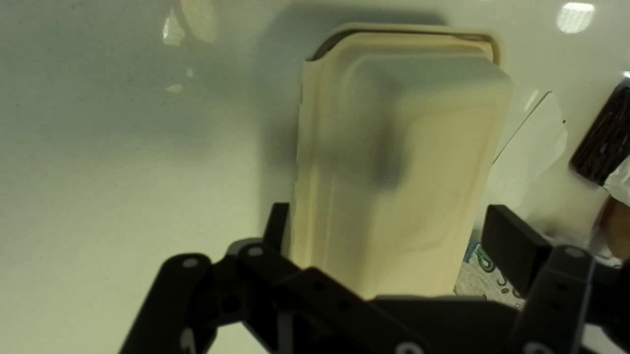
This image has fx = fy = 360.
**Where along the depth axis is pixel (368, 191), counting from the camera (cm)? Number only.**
19.0

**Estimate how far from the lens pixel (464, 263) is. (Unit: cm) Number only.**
38.7

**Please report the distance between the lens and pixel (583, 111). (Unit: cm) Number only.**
46.3

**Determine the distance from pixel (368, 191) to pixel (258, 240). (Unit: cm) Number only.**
8.2

